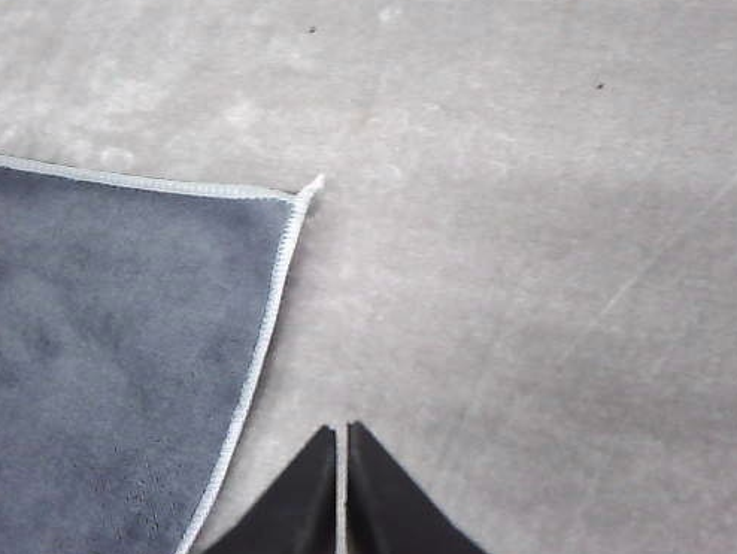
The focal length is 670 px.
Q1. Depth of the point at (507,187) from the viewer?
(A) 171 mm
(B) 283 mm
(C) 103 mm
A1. B

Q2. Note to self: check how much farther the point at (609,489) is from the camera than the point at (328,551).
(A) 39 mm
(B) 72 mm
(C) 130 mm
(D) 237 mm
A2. C

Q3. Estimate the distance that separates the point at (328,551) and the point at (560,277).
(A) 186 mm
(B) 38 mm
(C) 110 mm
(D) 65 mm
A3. A

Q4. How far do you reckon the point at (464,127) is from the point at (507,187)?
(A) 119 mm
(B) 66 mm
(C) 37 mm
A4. C

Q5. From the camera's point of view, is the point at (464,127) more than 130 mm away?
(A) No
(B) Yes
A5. B

